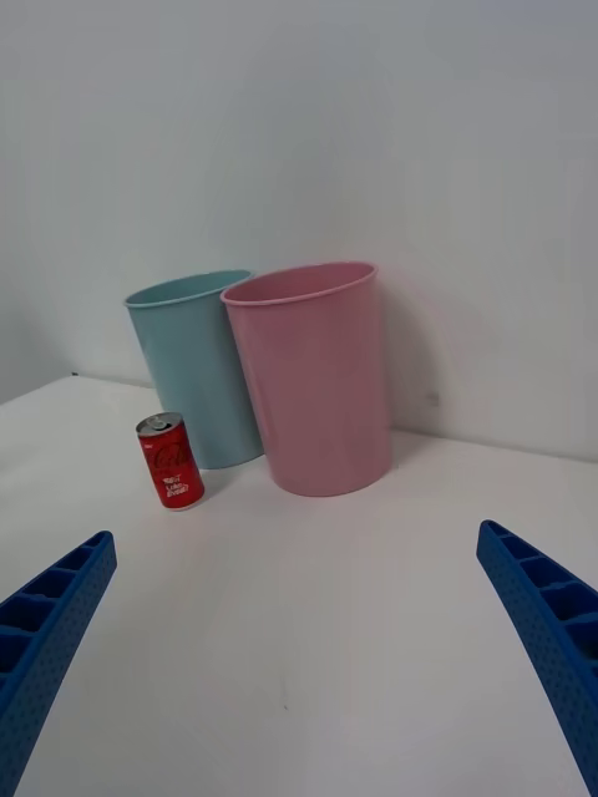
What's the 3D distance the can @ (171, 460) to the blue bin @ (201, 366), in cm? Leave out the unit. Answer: 11.4
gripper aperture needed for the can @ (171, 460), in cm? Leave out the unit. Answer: 5.0
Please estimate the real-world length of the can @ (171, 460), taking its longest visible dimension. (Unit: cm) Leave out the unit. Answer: 10.9
